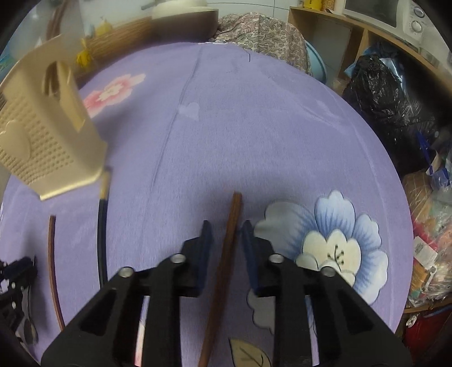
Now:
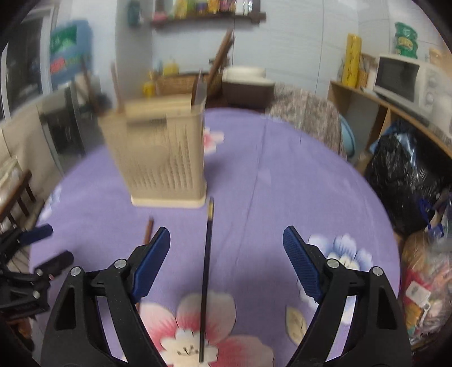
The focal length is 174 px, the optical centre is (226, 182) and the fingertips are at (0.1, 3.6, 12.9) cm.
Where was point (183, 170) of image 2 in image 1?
[48, 143]
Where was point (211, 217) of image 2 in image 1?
[104, 194]
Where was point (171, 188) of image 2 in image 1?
[54, 170]
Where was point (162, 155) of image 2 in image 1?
[21, 134]
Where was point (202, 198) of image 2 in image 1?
[99, 167]
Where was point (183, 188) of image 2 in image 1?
[64, 165]
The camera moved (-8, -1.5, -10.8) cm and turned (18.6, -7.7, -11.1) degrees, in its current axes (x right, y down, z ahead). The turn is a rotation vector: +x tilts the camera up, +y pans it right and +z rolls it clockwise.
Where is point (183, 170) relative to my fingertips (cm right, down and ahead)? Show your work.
In image 1: (48, 143)
Lens distortion: too large to triangulate
Depth by eye ~ 22.8 cm
Right of the camera ~ -5.8 cm
Down from the camera ~ -1.6 cm
Offset = (right, down, depth) - fingertips = (-5.8, -1.6, 22.8) - (0.1, 3.6, 12.9) = (-5.9, -5.2, 9.9) cm
Between the fingers? no
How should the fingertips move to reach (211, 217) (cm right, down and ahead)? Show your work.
In image 1: (104, 194)
Lens distortion: too large to triangulate
Depth by eye ~ 25.4 cm
Right of the camera ~ -2.3 cm
Down from the camera ~ 5.3 cm
Offset = (right, down, depth) - fingertips = (-2.3, 5.3, 25.4) - (0.1, 3.6, 12.9) = (-2.4, 1.7, 12.5) cm
Between the fingers? no
